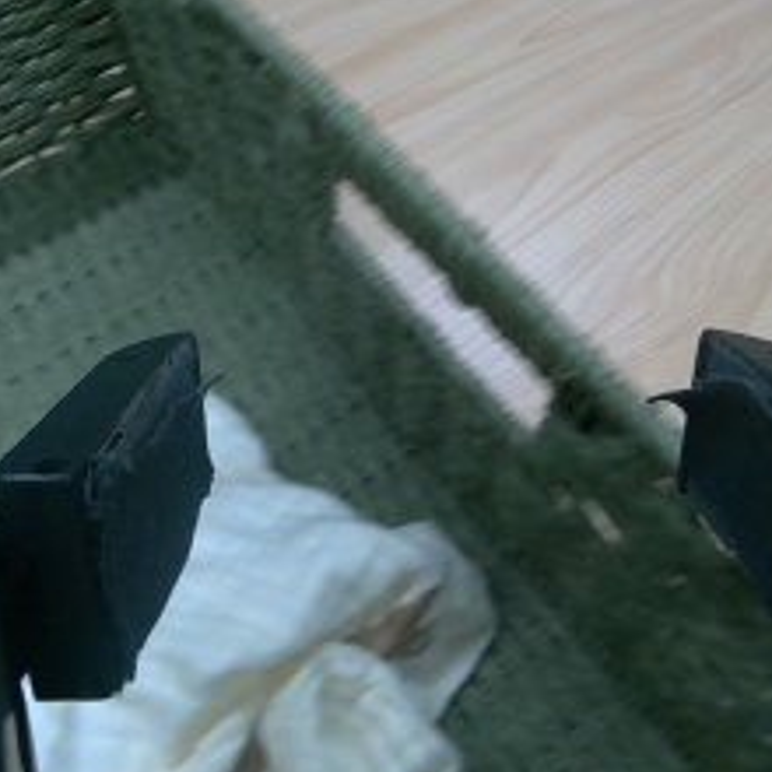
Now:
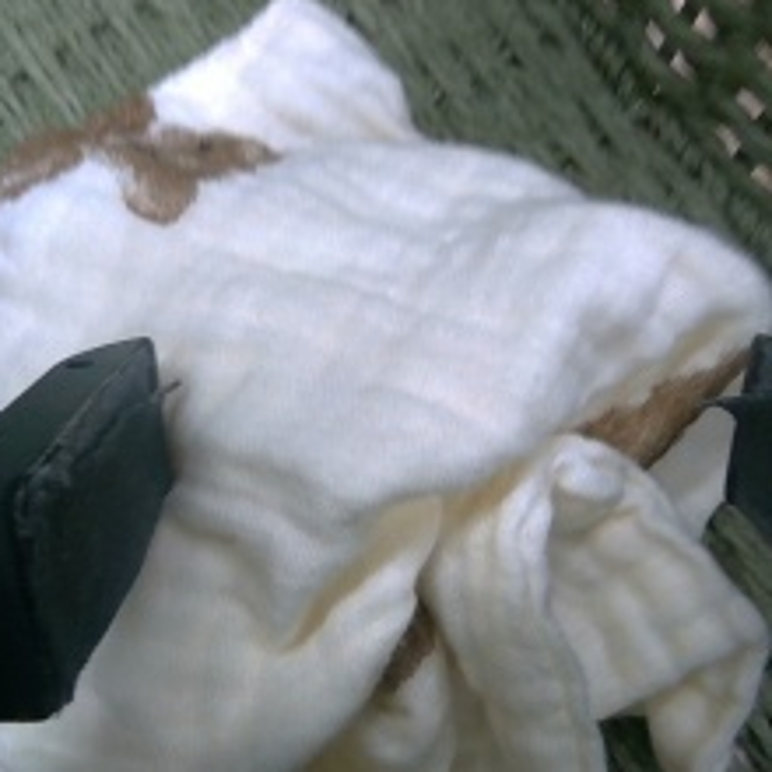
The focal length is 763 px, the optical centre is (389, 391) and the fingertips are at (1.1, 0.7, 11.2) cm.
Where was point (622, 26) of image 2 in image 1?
[393, 402]
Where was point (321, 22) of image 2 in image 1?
[215, 409]
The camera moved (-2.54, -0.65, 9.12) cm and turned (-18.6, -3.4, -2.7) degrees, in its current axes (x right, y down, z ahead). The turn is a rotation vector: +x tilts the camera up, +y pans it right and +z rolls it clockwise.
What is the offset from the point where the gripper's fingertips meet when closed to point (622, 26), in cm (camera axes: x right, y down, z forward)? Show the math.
In image 1: (393, 402)
Lens distortion: small
Without the rotation = (393, 402) rotated by (18.6, 3.4, 2.7) degrees = (446, 147)
Disparity in x = 446 - 622 = -176 px
Pixels from centre = 446 - 389 = 57 px
Depth = (focal length * move right - pixels from centre * move ahead) / disparity = (763 * (-2.54) - 57 * 9.12) / (-176) = (-1938.02 - 519.84) / (-176) = -2457.86 / (-176) = 14.0 cm
Right of the camera = (x - centre x) * depth / focal length = (622 - 389) * 14.0 / 763 = 4.3 cm
Down from the camera = (y - centre y) * depth / focal length = (26 - 391) * 14.0 / 763 = -6.7 cm
From the fingertips = (right, down, depth) - fingertips = (4.3, -6.7, 14.0) - (1.1, 0.7, 11.2) = (3.2, -7.4, 2.8) cm
Between the fingers? no
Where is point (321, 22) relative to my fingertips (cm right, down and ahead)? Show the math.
In image 1: (215, 409)
Lens distortion: small
Without the rotation = (215, 409) rotated by (18.6, 3.4, 2.7) degrees = (261, 148)
Disparity in y = 148 - 22 = 126 px
Pixels from centre = 148 - 391 = -243 px
Depth = (focal length * move down - pixels from centre * move ahead) / disparity = (763 * (-0.65) - (-243) * 9.12) / 126 = (-495.95 - (-2216.16)) / 126 = 1720.21 / 126 = 13.7 cm
Right of the camera = (x - centre x) * depth / focal length = (321 - 389) * 13.7 / 763 = -1.2 cm
Down from the camera = (y - centre y) * depth / focal length = (22 - 391) * 13.7 / 763 = -6.6 cm
From the fingertips = (right, down, depth) - fingertips = (-1.2, -6.6, 13.7) - (1.1, 0.7, 11.2) = (-2.3, -7.3, 2.5) cm
Between the fingers? no
